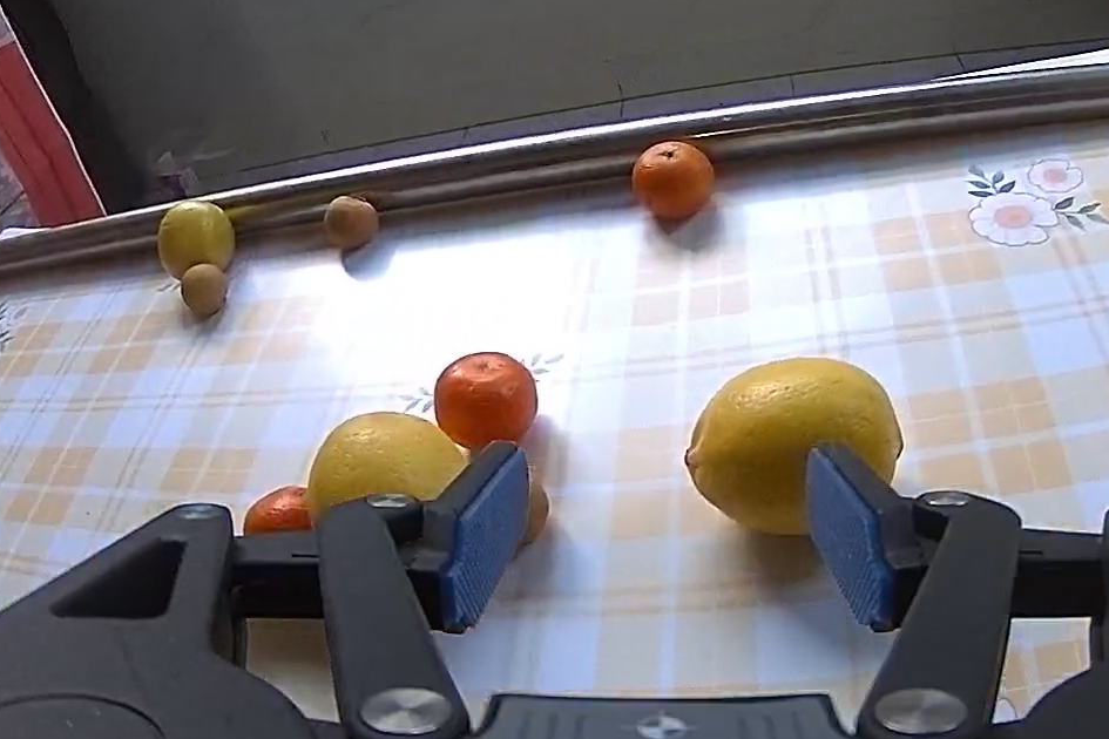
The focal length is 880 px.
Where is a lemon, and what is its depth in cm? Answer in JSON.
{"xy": [749, 446], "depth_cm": 24.0}
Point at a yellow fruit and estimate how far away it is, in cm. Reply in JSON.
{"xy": [195, 235], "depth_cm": 43.1}
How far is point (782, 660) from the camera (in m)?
0.23
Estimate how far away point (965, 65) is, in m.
1.40
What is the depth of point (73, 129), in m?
1.40
